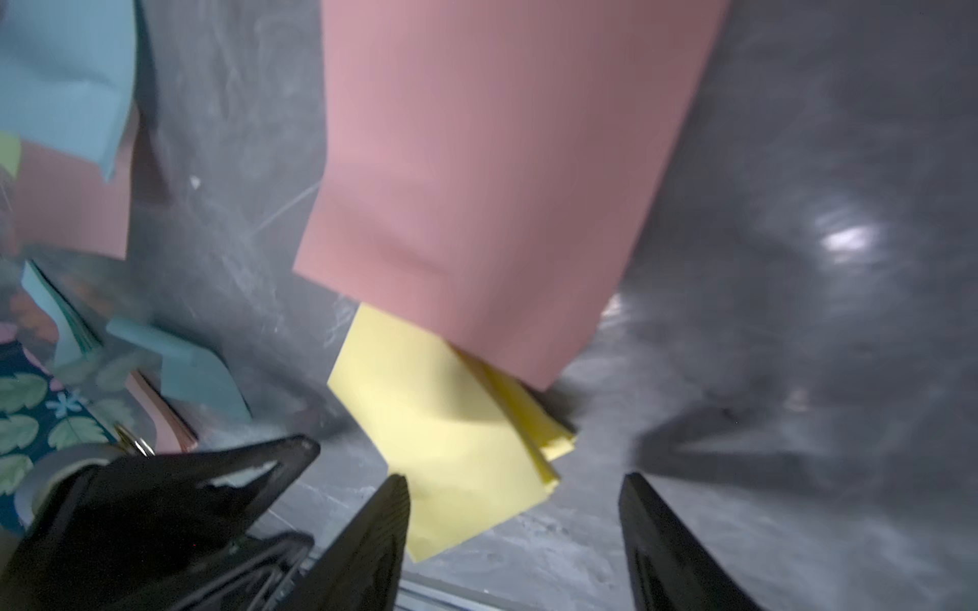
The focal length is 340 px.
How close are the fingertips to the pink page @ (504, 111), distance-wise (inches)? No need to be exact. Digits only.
4
